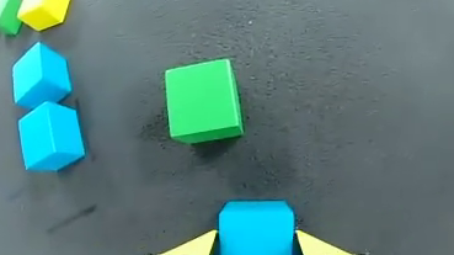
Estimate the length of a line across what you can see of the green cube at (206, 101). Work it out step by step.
Physical size ~ 3.1 cm
Edges: (166, 108), (239, 96)
Apparent size = sqrt((239 - 166)**2 + (108 - 96)**2) = 74 px
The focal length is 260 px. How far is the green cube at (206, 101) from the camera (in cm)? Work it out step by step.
Distance from the camera = focal length * physical size / apparent size = 260 * 3.1 / 74 = 10.9 cm
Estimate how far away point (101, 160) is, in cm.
13.3
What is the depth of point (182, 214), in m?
0.129
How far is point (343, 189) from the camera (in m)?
0.130
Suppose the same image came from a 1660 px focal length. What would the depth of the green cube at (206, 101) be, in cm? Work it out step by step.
Distance from the camera = focal length * physical size / apparent size = 1660 * 3.1 / 74 = 69.5 cm
